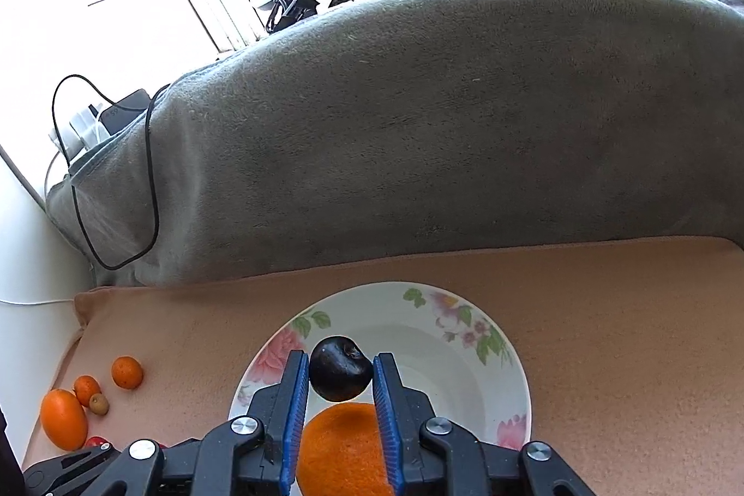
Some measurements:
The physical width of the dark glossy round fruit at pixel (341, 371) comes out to 2.4 centimetres.
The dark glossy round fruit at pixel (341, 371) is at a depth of 11.6 centimetres.
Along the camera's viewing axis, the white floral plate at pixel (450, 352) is 18.3 centimetres out.
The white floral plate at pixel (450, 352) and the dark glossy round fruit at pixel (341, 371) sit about 9.4 centimetres from each other.
